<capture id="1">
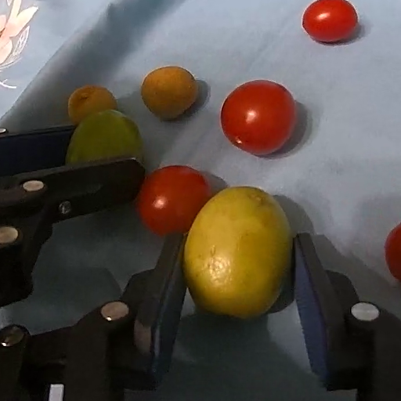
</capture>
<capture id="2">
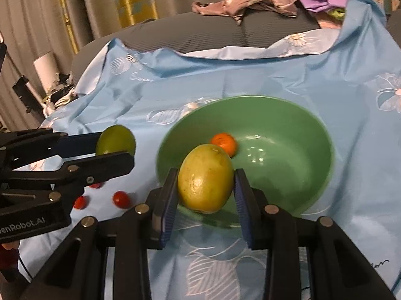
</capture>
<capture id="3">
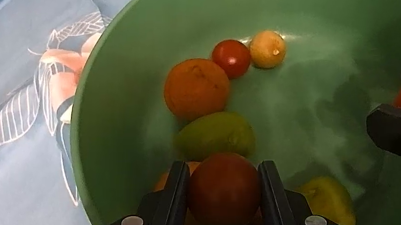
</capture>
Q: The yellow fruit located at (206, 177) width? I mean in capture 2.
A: It's about 0.033 m across.
